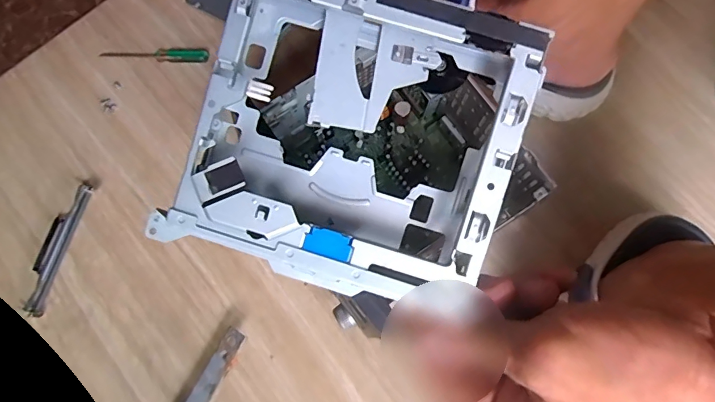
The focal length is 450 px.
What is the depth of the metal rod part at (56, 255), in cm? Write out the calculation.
Edges: (83, 181), (28, 314)
True size parallel to the image plane ≈ 13.9 cm
Apparent size = √((83 − 28)² + (314 − 181)²) = 144 px
Depth = focal length × true size ÷ apparent size = 450 × 13.9 ÷ 144 = 43.4 cm
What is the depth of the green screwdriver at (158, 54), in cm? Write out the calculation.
Edges: (99, 54), (209, 56)
True size parallel to the image plane ≈ 11.8 cm
Apparent size = √((209 − 99)² + (56 − 54)²) = 110 px
Depth = focal length × true size ÷ apparent size = 450 × 11.8 ÷ 110 = 48.3 cm
